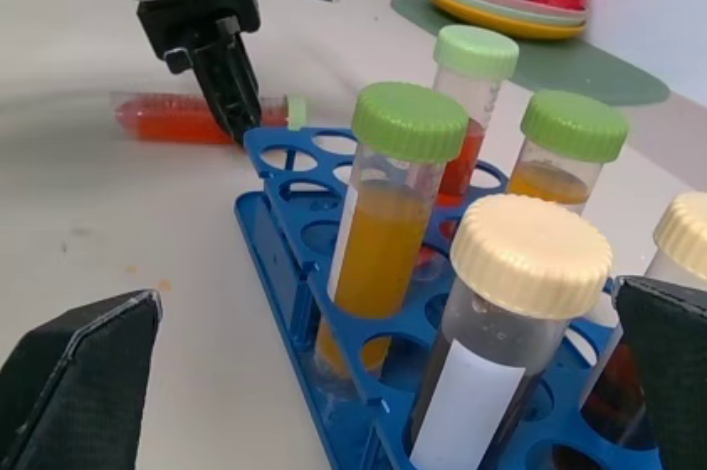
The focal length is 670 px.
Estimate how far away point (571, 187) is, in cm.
22.8
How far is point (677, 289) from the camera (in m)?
0.089
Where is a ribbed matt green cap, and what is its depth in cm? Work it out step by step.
Pixel: (413, 123)
Endpoints: (355, 109), (462, 136)
Size in pixels = √((462 − 355)² + (136 − 109)²) = 110 px
Physical size ≈ 3.2 cm
Distance = focal length × physical size / size in pixels = 670 × 3.2 / 110 = 19.5 cm
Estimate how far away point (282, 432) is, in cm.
23.7
